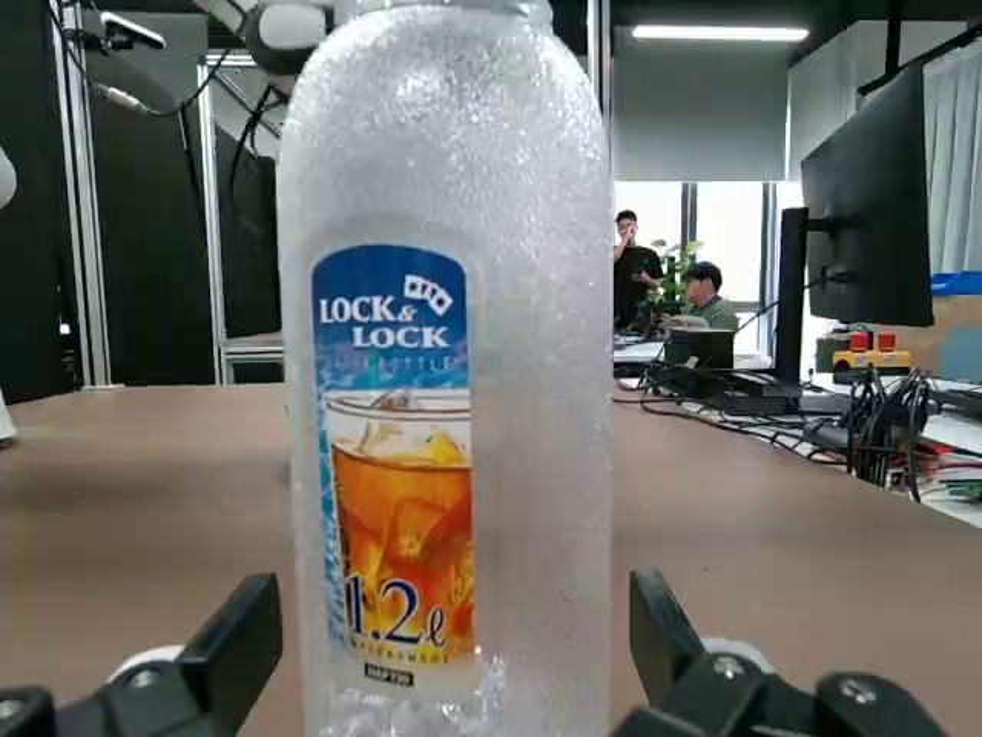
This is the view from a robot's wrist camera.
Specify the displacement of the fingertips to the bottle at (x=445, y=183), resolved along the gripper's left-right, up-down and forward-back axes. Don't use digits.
Zero inches to the left, four inches up, one inch back

